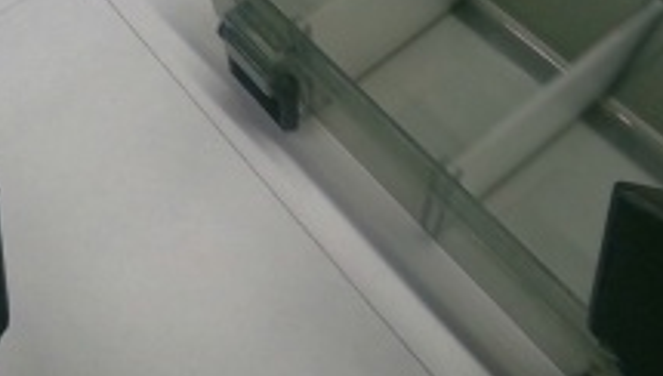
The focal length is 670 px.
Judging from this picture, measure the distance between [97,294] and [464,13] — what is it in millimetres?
132

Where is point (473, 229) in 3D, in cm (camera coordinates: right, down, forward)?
(2.8, 0.9, 14.4)

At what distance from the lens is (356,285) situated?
0.570 ft

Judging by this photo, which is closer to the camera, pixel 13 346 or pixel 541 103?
pixel 541 103

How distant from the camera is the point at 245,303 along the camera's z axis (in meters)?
0.172

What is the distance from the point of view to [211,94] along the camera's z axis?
0.645ft

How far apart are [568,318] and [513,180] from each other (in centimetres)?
5.5

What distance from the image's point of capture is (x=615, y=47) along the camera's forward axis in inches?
6.07

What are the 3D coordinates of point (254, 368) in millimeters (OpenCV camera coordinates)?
(-20, 45, 166)

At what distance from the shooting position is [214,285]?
0.174m

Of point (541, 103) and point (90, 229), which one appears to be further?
point (90, 229)

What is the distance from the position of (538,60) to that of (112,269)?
0.132 meters

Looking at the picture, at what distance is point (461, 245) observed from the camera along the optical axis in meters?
0.159

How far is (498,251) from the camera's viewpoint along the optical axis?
139 millimetres

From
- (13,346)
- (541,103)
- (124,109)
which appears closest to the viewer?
(541,103)

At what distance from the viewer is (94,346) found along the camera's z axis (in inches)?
6.63

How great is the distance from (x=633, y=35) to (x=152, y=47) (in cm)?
13.1

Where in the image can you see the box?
(572, 72)
